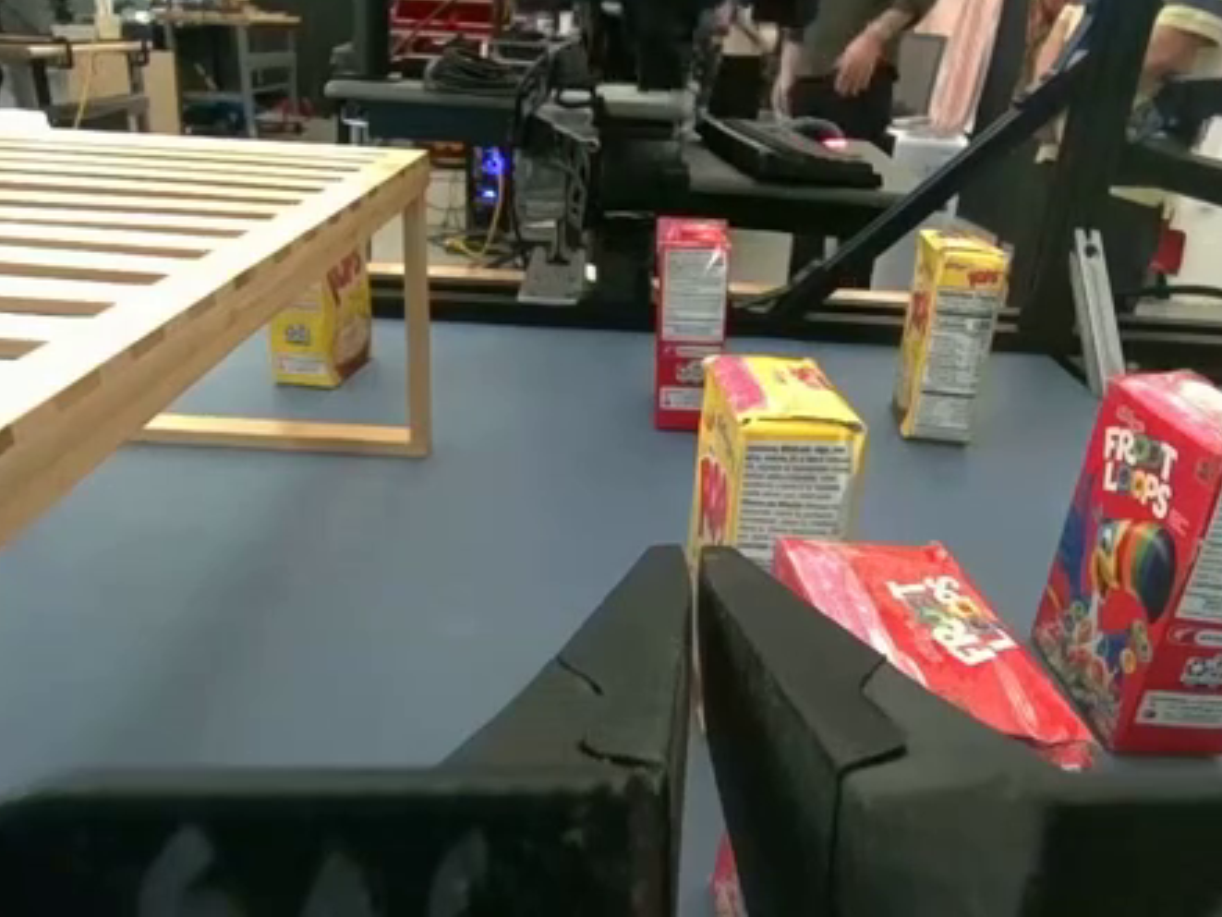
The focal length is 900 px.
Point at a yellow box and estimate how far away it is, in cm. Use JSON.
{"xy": [957, 275], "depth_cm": 53.2}
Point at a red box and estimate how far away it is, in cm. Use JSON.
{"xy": [1203, 497], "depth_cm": 28.8}
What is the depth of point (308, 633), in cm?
36.8
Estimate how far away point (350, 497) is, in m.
0.472
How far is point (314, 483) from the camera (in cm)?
48.3
